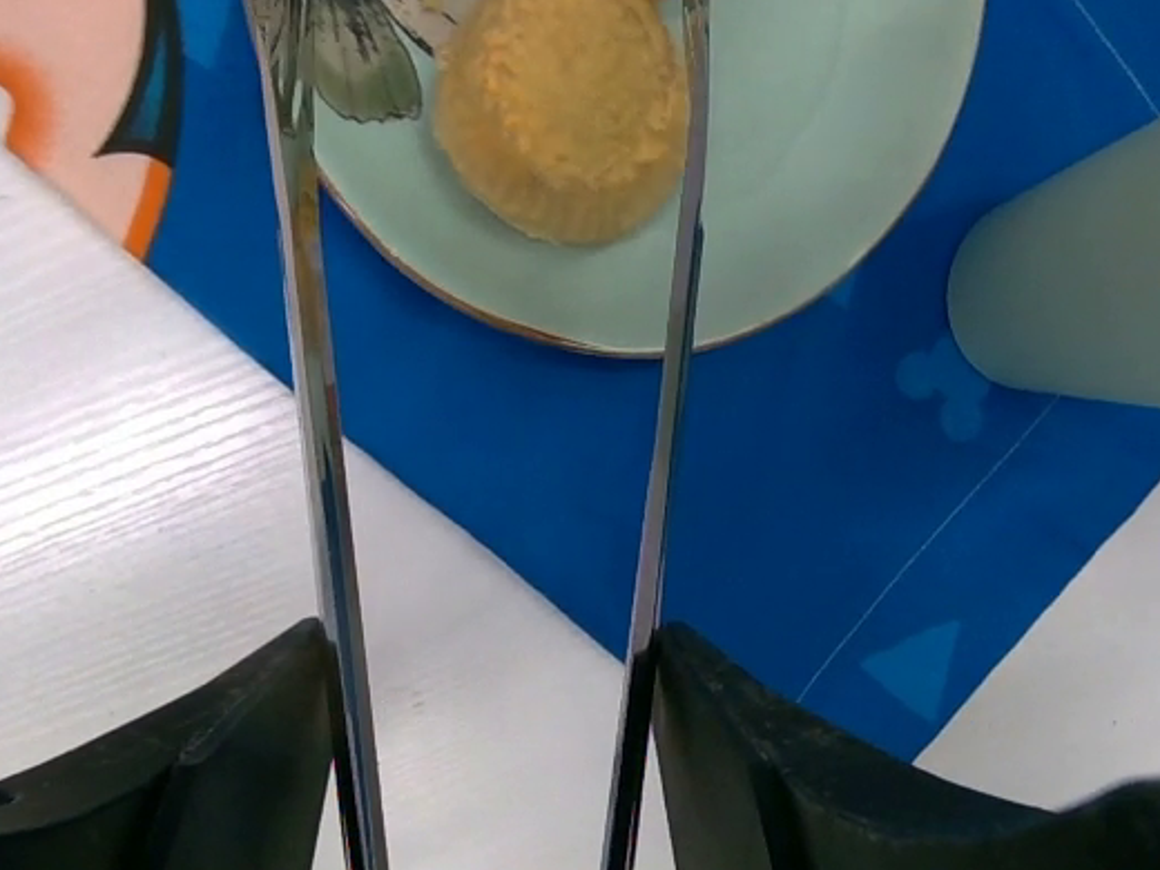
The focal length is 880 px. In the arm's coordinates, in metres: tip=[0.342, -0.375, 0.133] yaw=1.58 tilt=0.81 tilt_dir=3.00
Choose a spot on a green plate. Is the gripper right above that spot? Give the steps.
Green plate: at (839, 83)
Going straight down, the gripper lands at: (453, 557)
Gap right in the picture ≈ 0.110 m
Gap up in the picture ≈ 0.134 m
Picture right, in the arm's axes = (cos(yaw), sin(yaw)) = (cos(1.58), sin(1.58)) = (-0.009, 1.000)
Picture up, in the arm's axes = (-sin(yaw), cos(yaw)) = (-1.000, -0.009)
Move = gap right × picture right + gap up × picture up = 0.110 × (-0.009, 1.000) + 0.134 × (-1.000, -0.009) = (-0.135, 0.109) m
New position = tip + move = (0.342, -0.375) + (-0.135, 0.109) = (0.207, -0.266) m
Length of the move = √((-0.135)² + 0.109²) = 0.174 m
Lined up (within 0.02 m)? 0.174 ≥ 0.02, so no
